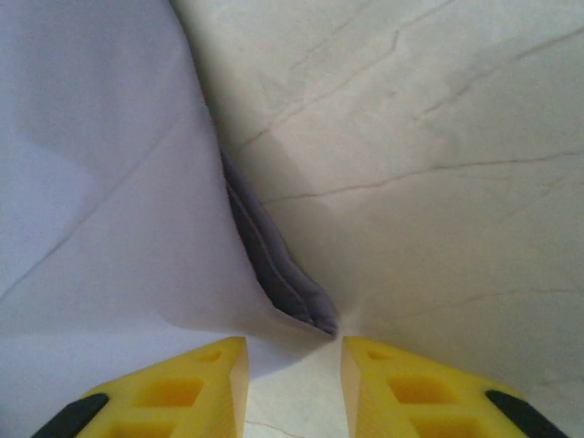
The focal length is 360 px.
Measure how far the point at (403, 210) and the point at (46, 171) are from each other. Measure in mm. Roughly is fine. Answer in JSON.
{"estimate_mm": 137}

What's the depth of the point at (513, 241) in this frame, in mm? Roughly is fine. Answer in JSON.
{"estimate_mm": 74}

Estimate the distance between the camera and the point at (403, 210). Measure in mm. Roughly is fine. Answer in JSON.
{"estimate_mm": 83}

